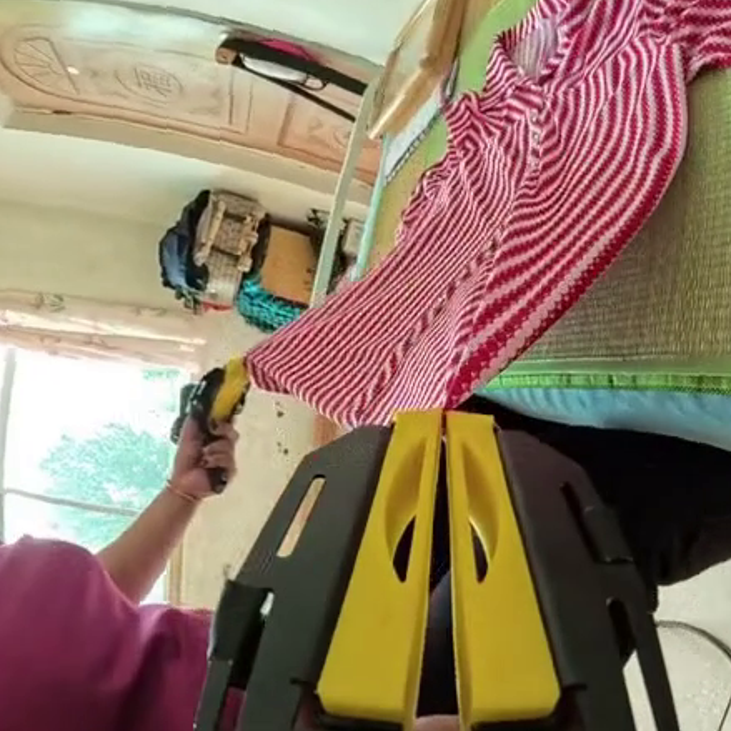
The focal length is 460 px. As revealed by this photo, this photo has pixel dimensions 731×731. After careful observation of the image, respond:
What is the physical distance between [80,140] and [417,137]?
2502mm

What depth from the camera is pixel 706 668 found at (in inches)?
26.55

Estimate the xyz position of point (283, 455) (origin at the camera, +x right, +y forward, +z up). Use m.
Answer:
(-0.739, 4.066, -0.784)

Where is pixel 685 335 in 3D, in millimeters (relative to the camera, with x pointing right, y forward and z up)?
(253, 313, 31)

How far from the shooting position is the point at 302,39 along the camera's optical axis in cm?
159.3

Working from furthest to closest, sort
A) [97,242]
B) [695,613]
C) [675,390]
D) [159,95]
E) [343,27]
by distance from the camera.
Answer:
1. [97,242]
2. [159,95]
3. [343,27]
4. [695,613]
5. [675,390]

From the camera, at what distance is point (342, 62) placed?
5.416 ft

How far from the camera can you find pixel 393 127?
1343mm

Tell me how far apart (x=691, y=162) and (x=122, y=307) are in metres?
4.07

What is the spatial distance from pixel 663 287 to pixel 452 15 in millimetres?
1168

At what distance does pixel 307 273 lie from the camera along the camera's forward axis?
3.21 m

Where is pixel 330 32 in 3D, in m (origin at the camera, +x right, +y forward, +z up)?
(-0.170, 1.539, 1.263)

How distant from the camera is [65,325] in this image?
11.594 feet

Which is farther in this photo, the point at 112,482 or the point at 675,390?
the point at 112,482

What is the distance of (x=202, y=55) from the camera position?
179.6 centimetres

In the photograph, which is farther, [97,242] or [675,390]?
[97,242]

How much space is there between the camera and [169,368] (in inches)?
150.66

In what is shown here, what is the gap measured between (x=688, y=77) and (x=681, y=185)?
5.30 inches

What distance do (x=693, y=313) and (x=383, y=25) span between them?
166.3 centimetres

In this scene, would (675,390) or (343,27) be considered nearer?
(675,390)

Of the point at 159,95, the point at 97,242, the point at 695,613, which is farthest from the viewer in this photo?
the point at 97,242

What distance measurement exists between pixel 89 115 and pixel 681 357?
3218mm

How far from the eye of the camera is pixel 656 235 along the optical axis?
0.36m
